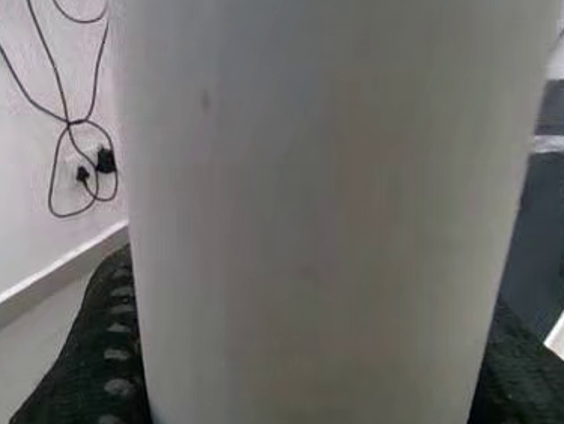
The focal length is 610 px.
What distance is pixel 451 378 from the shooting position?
5.7cm

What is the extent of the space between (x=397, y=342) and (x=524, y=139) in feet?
0.073

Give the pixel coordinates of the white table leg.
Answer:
(342,220)

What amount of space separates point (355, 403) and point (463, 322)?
0.48 inches

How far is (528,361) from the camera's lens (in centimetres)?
6.7

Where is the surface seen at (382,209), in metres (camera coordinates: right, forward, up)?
(0.009, 0.054, 0.000)

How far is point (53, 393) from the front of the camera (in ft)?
0.193

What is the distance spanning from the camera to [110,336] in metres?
0.066

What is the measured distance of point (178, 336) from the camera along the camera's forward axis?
5.4cm

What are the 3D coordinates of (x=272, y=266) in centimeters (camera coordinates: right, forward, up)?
(-0.1, 5.2, -0.5)

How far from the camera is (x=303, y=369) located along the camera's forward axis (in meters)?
0.053

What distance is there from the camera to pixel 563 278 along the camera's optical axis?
391 millimetres

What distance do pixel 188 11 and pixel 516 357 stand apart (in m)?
0.049

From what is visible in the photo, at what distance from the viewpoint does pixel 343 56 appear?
1.92 inches
